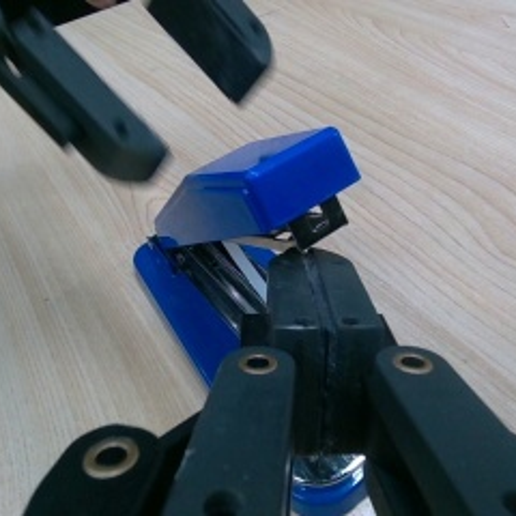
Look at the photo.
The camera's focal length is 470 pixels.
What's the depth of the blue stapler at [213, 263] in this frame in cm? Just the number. 17.2
